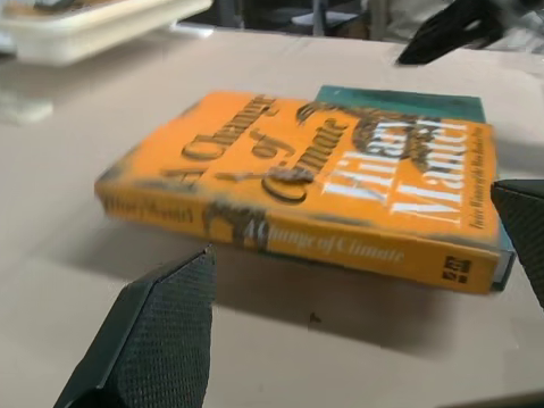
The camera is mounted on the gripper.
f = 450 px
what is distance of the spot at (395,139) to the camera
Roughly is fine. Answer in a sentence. The spot at (395,139) has a depth from the camera of 280 mm.
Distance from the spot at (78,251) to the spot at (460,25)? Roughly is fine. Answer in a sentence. The spot at (460,25) and the spot at (78,251) sit about 350 mm from each other.
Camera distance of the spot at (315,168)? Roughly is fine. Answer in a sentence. The spot at (315,168) is at a depth of 256 mm.
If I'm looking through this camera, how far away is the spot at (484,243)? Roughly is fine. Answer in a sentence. The spot at (484,243) has a depth from the camera of 196 mm.
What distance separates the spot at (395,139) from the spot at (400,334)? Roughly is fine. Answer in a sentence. In the real scene, the spot at (395,139) and the spot at (400,334) are separated by 120 mm, point to point.
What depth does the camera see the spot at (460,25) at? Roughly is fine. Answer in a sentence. From the viewpoint of this photo, the spot at (460,25) is 380 mm away.
